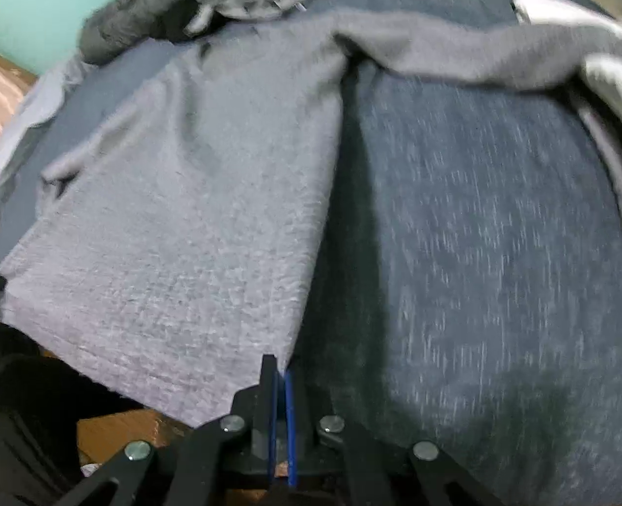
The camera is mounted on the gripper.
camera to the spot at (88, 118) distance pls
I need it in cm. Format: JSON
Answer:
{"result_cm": 65.1}
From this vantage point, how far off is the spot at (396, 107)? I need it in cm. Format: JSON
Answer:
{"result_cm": 30.4}
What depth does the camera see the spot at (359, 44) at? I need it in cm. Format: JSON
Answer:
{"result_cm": 32.7}
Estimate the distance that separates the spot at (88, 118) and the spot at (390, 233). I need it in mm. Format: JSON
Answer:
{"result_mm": 914}
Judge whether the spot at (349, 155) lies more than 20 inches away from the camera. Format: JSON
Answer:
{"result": false}
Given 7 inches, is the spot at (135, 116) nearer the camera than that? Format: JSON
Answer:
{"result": false}
